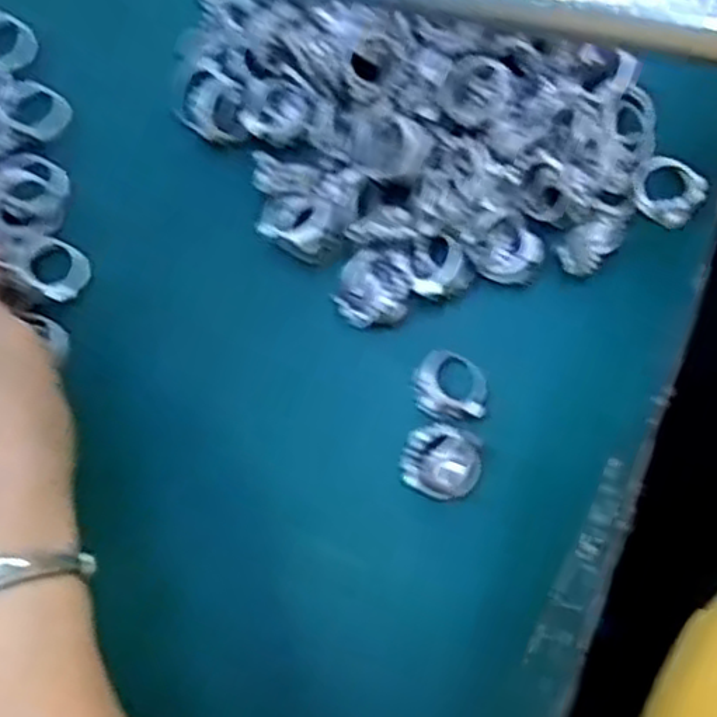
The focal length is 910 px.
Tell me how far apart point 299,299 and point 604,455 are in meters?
0.115

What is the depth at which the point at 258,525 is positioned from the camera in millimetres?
308

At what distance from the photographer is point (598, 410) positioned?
0.299 m

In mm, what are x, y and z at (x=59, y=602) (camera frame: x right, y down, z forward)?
(-69, 57, 215)

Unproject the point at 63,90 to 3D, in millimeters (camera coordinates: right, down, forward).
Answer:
(-107, -98, 345)

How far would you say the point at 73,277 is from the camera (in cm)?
31.3

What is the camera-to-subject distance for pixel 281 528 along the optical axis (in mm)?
306

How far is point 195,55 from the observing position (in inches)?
12.68

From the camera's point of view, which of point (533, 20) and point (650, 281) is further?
point (650, 281)

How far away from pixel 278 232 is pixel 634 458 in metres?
0.140

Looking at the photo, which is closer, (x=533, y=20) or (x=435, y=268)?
(x=533, y=20)

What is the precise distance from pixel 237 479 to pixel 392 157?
4.74 inches

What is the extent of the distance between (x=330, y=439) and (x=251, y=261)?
6.7 centimetres

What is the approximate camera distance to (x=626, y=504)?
0.290 metres

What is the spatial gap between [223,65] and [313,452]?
13.9 cm

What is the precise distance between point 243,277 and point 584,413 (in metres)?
0.125

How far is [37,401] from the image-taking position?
0.770 ft

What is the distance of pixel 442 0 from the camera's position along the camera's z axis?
24.1 cm

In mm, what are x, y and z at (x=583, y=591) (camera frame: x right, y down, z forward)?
(72, 75, 285)

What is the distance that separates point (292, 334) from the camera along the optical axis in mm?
313

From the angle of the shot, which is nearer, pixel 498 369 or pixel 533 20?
pixel 533 20
